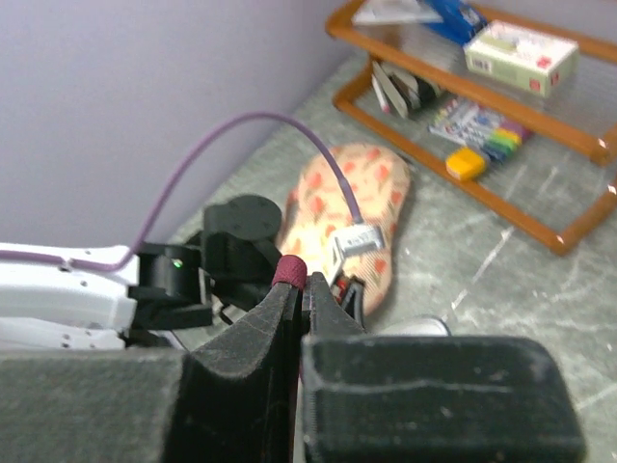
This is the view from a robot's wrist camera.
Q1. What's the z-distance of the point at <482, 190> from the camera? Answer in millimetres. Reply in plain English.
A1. Approximately 587 millimeters.

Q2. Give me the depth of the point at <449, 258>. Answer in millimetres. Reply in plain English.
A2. The camera is 573 millimeters from the point at <449, 258>.

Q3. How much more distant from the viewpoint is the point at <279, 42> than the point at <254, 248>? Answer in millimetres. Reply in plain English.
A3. 439 millimeters behind.

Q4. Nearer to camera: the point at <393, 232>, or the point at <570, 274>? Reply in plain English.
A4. That's the point at <570, 274>.

